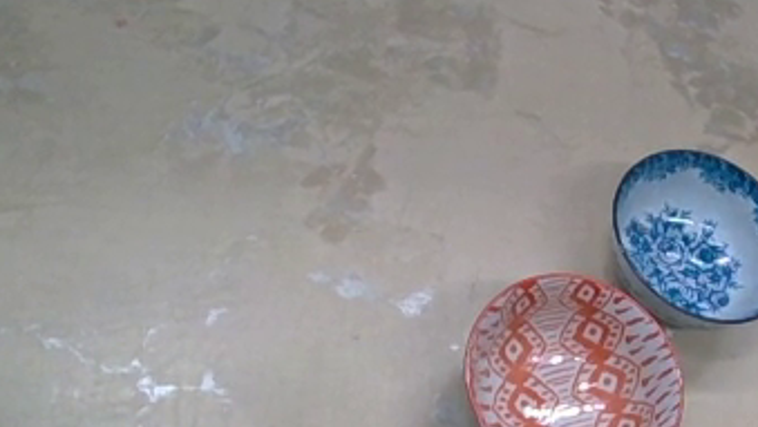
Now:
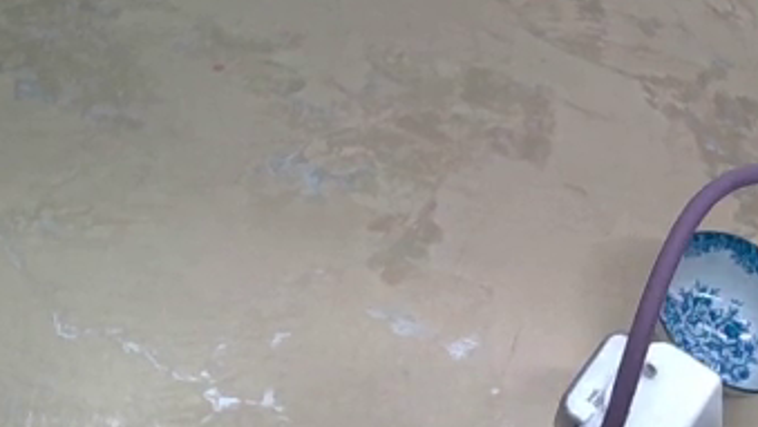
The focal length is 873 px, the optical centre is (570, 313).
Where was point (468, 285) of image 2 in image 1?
[417, 235]
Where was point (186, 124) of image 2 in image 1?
[91, 90]
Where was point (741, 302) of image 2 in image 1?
[715, 223]
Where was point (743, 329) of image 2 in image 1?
[719, 252]
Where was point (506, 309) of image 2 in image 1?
[460, 257]
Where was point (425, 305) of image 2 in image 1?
[372, 262]
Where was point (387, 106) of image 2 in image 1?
[313, 46]
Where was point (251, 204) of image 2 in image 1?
[171, 172]
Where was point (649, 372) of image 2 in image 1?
moved
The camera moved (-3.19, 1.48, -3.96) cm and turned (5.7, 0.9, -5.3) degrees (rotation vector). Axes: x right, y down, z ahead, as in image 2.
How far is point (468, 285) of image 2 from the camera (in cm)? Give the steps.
In image 1: (417, 235)
Lens distortion: small
Corrected for the turn = (417, 235) rotated by (-5.7, -0.9, 5.3) degrees = (407, 307)
Parallax in x = 407 − 468 = -61 px
Pixels from centre = 407 − 570 = -163 px
Depth = (focal length × move right − pixels from centre × move ahead) / parallax = (873 × (-3.19) − (-163) × (-3.96)) / (-61) = (-2784.87 − 645.48) / (-61) = -3430.35 / (-61) = 56.2 cm
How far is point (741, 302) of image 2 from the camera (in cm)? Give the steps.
In image 1: (715, 223)
Lens distortion: small
Corrected for the turn = (715, 223) rotated by (-5.7, -0.9, 5.3) degrees = (704, 323)
Parallax in x = 704 − 741 = -37 px
Pixels from centre = 704 − 570 = 134 px
Depth = (focal length × move right − pixels from centre × move ahead) / parallax = (873 × (-3.19) − 134 × (-3.96)) / (-37) = (-2784.87 − (-530.64)) / (-37) = -2254.23 / (-37) = 60.9 cm
